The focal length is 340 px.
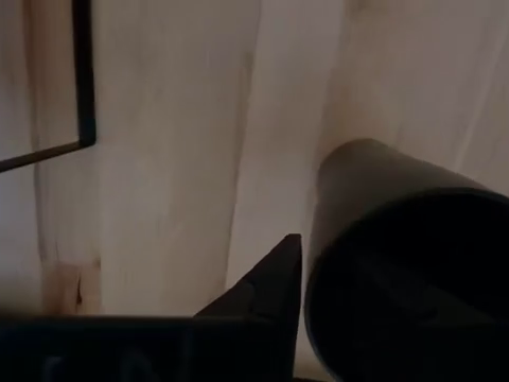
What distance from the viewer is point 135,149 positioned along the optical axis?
23.3 centimetres

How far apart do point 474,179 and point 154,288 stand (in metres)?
0.239

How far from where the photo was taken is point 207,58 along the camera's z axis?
8.32 inches

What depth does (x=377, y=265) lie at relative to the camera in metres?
0.078

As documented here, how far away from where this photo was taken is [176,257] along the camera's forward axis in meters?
0.254

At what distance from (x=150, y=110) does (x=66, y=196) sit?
8.6 centimetres

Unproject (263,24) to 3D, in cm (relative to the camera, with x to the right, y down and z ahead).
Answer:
(0.6, -9.7, 20.2)

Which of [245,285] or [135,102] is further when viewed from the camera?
[135,102]

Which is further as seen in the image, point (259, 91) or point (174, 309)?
point (174, 309)

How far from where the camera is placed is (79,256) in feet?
0.856

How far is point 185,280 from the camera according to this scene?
0.259 meters

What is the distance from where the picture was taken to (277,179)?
0.229 metres

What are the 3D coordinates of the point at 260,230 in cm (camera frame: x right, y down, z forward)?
(0.5, 2.8, 24.1)

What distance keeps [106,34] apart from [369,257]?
8.14 inches

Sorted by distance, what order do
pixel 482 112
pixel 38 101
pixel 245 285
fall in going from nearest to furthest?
pixel 245 285
pixel 482 112
pixel 38 101

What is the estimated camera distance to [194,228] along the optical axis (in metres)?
0.245

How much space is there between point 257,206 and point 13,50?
176 mm
